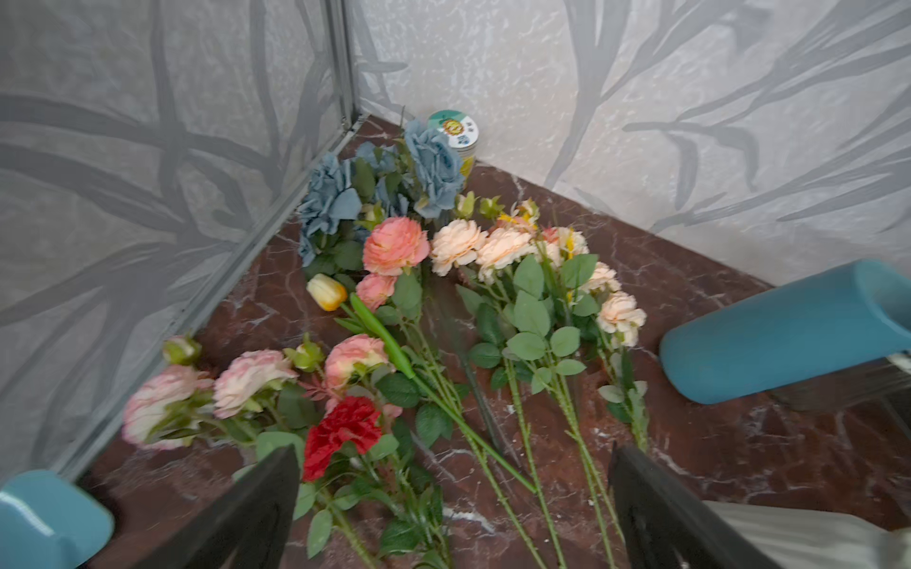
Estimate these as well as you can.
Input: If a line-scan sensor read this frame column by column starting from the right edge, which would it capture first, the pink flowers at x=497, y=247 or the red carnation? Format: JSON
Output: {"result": "the pink flowers"}
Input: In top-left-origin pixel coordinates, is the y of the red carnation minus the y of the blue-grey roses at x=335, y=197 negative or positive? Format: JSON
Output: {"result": "positive"}
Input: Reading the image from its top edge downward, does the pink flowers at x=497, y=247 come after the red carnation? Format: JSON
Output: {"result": "no"}
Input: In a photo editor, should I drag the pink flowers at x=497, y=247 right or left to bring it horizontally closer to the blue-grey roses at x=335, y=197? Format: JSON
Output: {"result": "left"}
